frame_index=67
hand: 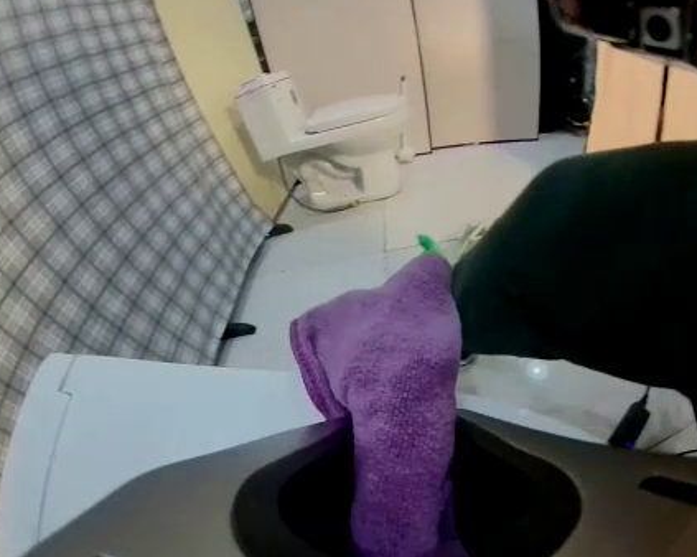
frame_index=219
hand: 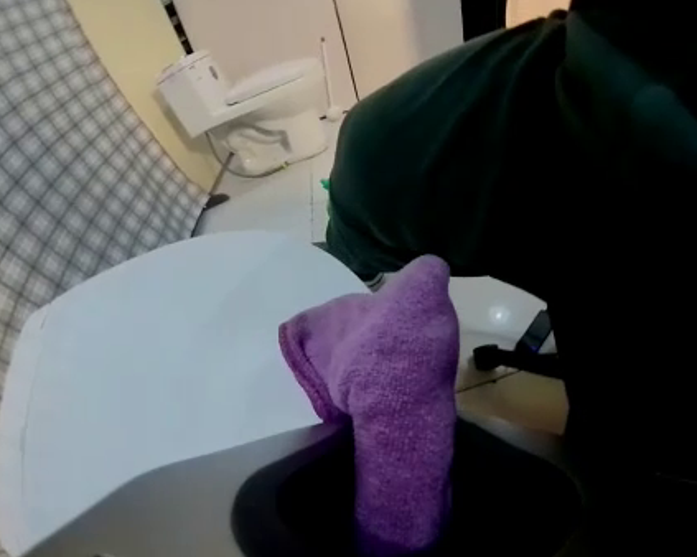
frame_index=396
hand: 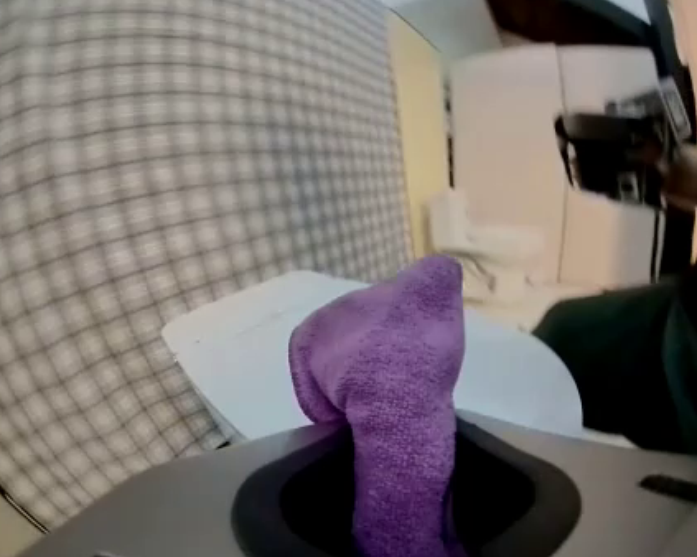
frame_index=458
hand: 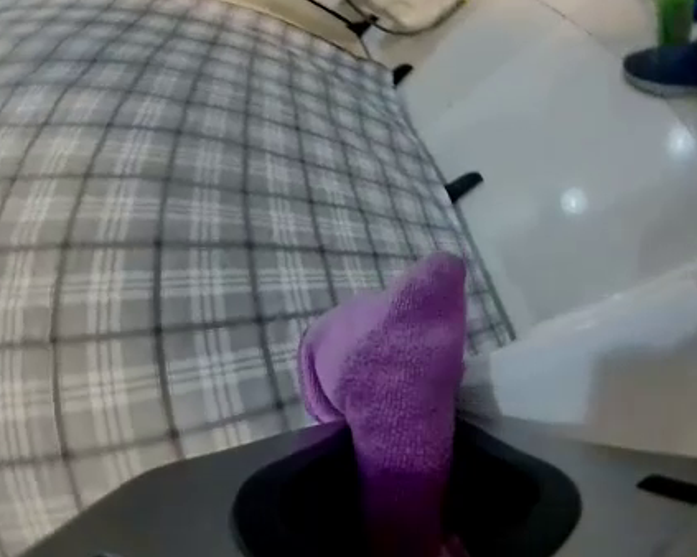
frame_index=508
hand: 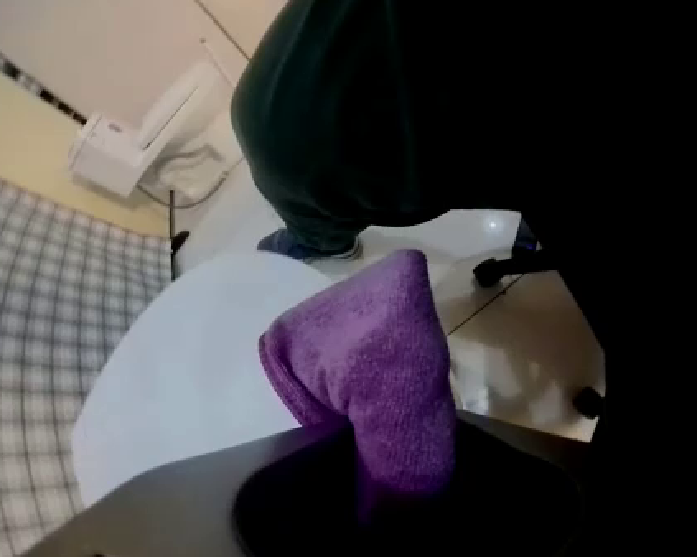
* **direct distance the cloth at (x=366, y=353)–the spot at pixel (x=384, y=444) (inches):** 1.2
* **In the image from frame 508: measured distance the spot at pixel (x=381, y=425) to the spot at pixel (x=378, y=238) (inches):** 26.1
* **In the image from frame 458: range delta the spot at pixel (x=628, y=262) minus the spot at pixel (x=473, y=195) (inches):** -11.0
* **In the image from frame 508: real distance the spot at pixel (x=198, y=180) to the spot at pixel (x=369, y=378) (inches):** 58.1
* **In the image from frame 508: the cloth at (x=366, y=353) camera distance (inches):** 3.3
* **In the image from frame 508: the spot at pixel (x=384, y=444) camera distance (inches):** 2.8
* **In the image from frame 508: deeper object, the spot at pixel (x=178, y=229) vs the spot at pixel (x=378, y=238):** spot at pixel (x=178, y=229)
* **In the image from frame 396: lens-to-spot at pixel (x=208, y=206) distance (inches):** 24.8
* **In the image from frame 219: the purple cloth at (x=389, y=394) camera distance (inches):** 2.9
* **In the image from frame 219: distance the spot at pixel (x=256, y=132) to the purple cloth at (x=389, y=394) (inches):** 57.3
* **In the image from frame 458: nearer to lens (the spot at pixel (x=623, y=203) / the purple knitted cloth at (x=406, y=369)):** purple knitted cloth at (x=406, y=369)
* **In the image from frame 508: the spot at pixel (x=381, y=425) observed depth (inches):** 2.9
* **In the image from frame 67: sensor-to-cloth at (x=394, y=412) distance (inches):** 2.8
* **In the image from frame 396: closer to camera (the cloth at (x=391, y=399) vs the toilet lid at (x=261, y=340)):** cloth
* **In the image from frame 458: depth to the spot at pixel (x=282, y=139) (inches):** 13.6
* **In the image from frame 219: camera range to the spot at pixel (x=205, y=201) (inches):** 46.0
